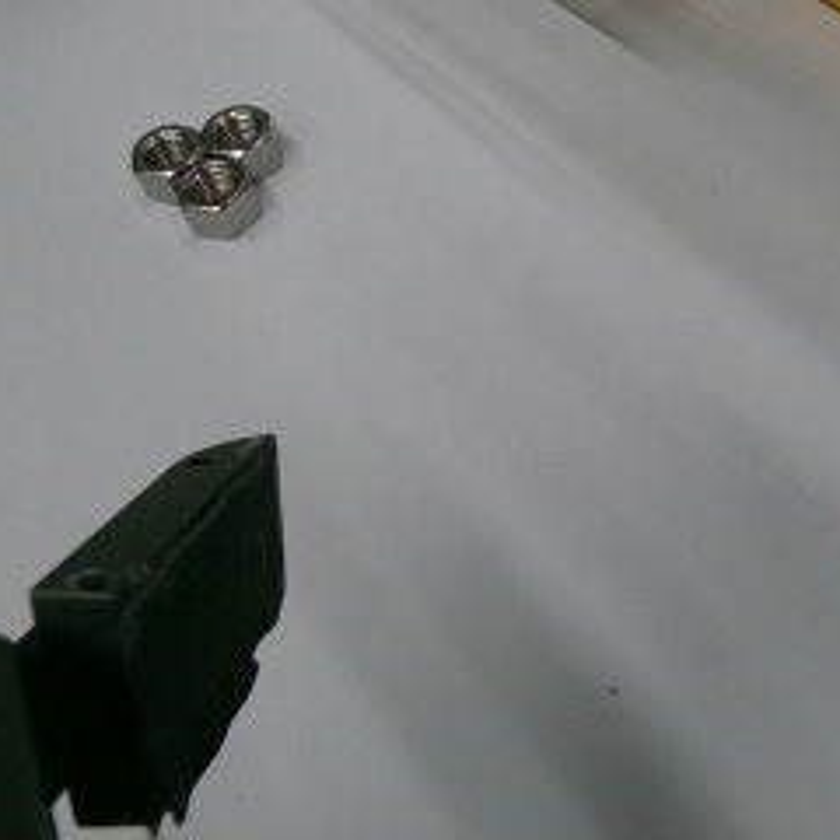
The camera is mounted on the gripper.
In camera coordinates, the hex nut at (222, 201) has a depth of 22 centimeters.
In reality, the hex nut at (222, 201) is 2 centimeters wide.
